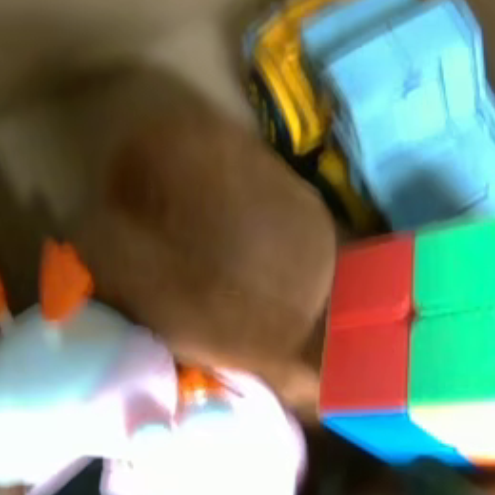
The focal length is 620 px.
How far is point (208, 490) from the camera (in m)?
0.179
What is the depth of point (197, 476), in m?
0.176
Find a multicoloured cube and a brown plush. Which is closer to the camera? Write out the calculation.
Multicoloured cube: pixel (450, 366), depth ~ 14.3 cm
Brown plush: pixel (204, 237), depth ~ 17.2 cm
Comparison: 14.3 < 17.2
Closer: multicoloured cube
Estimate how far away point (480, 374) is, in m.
0.138
